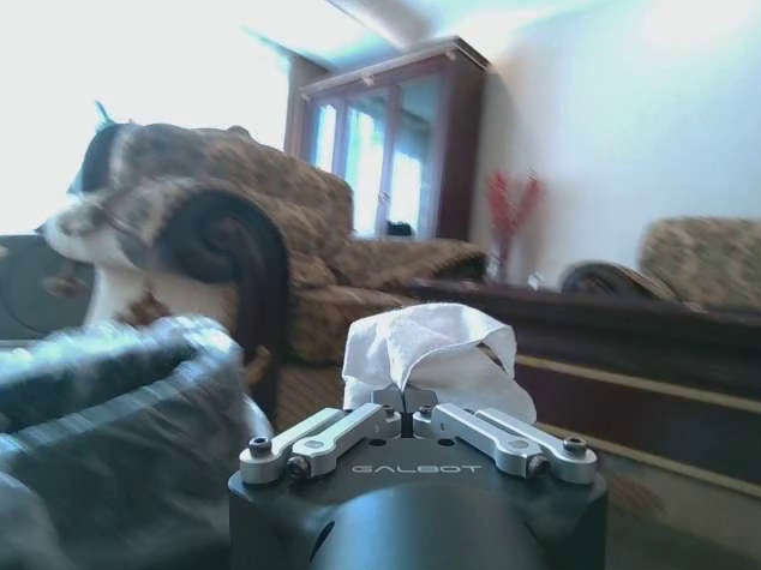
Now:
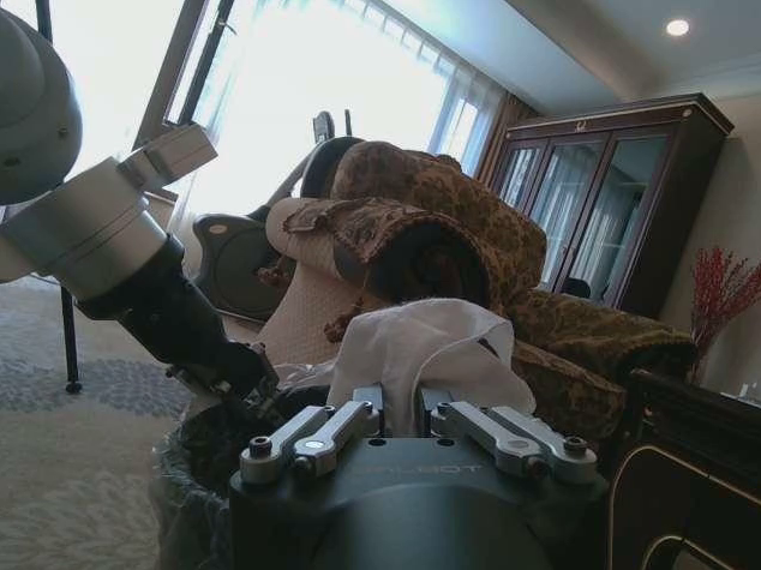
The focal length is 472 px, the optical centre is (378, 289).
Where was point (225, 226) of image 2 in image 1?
[5, 247]
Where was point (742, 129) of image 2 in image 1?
[496, 64]
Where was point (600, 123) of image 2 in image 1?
[382, 72]
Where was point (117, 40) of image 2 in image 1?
out of view
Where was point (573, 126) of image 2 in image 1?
[359, 78]
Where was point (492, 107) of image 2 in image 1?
[284, 71]
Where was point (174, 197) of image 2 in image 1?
out of view
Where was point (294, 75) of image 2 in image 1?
[46, 58]
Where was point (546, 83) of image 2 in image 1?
[328, 39]
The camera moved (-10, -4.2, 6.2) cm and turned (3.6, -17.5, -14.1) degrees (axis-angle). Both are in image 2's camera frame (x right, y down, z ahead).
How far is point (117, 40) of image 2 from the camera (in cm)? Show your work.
Same point in image 1: out of view, so can't triangulate
Estimated depth: about 271.4 cm
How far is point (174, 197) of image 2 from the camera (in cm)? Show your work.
Same point in image 1: out of view, so can't triangulate
Estimated depth: about 300.1 cm
